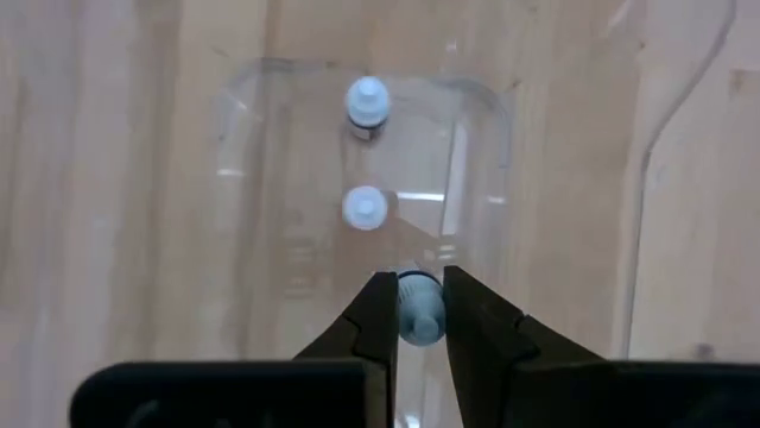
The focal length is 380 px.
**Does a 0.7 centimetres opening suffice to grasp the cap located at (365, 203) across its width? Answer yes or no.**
no

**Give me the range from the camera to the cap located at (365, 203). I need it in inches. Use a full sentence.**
The distance between the lens and the cap located at (365, 203) is 5.9 inches.

